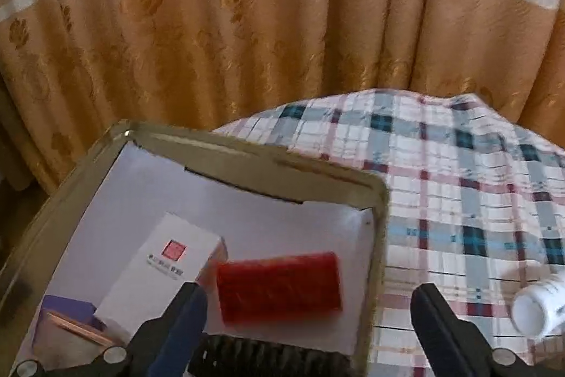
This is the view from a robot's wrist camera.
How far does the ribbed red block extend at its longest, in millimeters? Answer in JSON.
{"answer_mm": 63}
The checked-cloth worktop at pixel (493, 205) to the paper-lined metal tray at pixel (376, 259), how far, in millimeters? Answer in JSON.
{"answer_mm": 139}
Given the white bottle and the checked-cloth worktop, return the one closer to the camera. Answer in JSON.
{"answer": "white bottle"}
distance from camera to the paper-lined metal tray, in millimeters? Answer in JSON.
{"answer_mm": 167}
